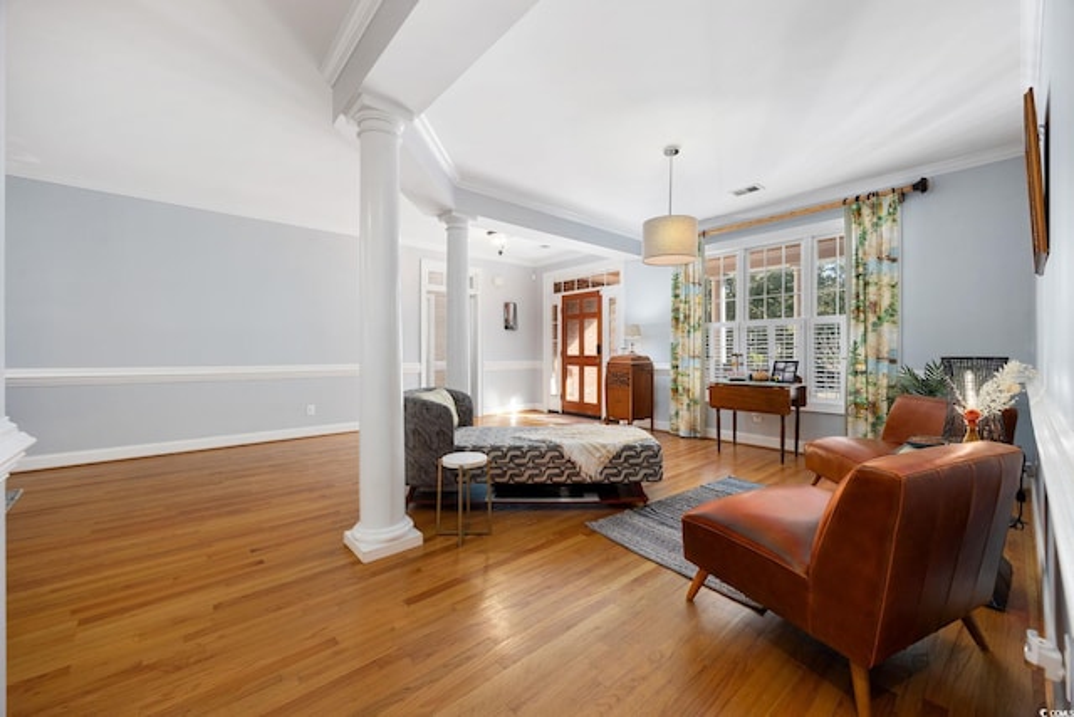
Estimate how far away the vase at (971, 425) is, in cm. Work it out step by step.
Opposite edges: (971, 408), (972, 441)
Actual size ≈ 15.6 cm
Apparent size = sqrt((972 - 971)^2 + (441 - 408)^2) = 33 px
Focal length ≈ 430 px
Depth = focal length * actual size / apparent size = 430 * 15.6 / 33 = 203.3 cm
